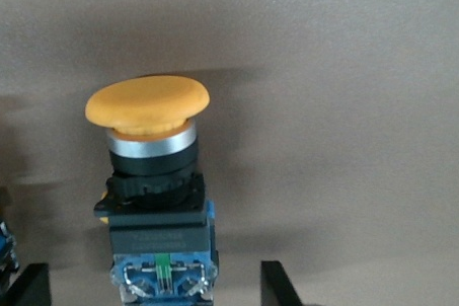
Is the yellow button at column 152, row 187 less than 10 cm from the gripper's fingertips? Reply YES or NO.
YES
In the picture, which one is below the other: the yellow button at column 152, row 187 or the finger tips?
the finger tips
